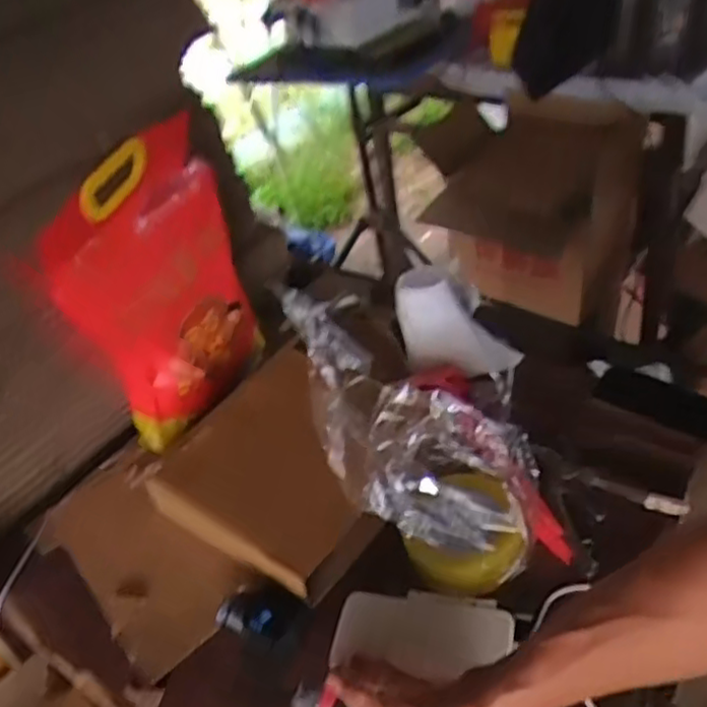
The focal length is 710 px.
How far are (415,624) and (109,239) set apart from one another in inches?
20.07

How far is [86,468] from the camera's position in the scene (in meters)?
0.971

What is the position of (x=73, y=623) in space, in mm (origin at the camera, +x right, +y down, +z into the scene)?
(-296, 285, 751)

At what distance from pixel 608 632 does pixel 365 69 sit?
8.293ft

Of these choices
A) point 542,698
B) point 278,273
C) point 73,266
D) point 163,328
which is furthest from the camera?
point 278,273

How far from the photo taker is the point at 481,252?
2115 mm

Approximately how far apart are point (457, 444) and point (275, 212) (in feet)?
6.886

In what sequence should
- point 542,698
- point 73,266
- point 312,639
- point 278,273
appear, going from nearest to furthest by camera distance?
point 542,698, point 312,639, point 73,266, point 278,273

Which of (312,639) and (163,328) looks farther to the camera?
(163,328)

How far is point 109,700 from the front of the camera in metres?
0.700

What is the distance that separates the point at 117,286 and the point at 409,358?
421mm

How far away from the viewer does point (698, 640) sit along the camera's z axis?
411 mm

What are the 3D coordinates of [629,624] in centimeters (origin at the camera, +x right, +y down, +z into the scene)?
(16.5, 16.2, 42.5)

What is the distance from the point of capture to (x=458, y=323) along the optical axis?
97.2 centimetres

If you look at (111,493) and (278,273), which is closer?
(111,493)

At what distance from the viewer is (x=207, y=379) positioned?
3.102ft

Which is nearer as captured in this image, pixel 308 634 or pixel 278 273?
pixel 308 634

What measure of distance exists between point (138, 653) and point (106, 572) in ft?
0.540

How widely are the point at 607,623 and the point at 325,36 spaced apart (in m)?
2.244

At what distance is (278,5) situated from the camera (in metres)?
2.057

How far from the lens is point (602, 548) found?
721 millimetres

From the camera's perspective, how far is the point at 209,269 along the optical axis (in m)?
0.910

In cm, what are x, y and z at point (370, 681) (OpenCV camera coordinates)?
(1.3, 25.3, 54.9)
